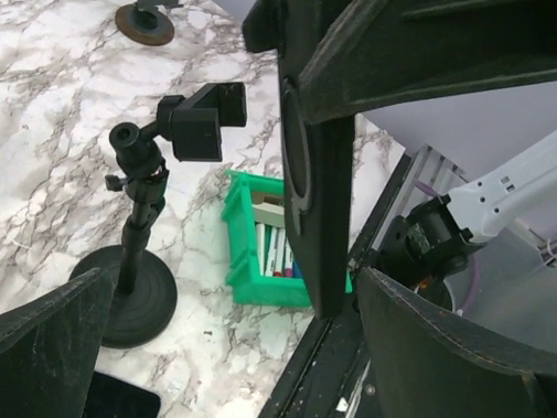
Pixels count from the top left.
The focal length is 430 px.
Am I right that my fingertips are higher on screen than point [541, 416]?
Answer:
yes
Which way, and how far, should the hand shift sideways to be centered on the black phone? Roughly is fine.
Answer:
left 114 millimeters
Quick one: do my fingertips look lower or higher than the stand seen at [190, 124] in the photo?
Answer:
lower
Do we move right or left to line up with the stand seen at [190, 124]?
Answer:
left
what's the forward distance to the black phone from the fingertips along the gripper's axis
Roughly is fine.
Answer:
around 39 millimeters
